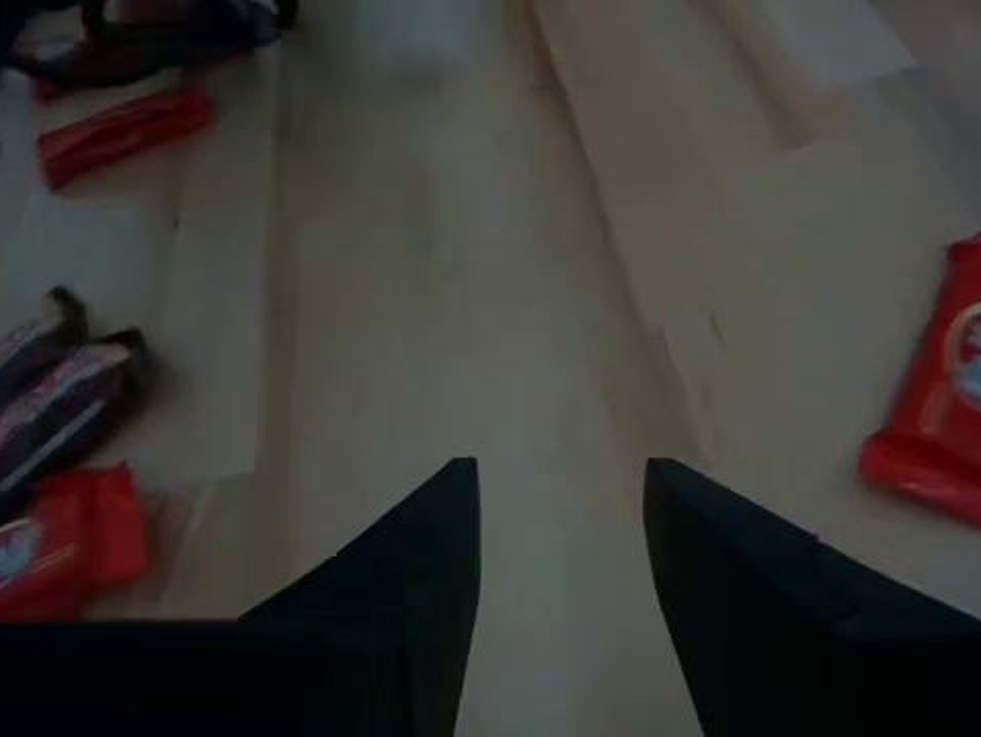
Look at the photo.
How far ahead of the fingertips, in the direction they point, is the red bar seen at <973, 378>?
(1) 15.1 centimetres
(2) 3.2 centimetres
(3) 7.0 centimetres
(3) 7.0 centimetres
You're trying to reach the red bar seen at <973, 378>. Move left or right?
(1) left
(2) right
(2) right
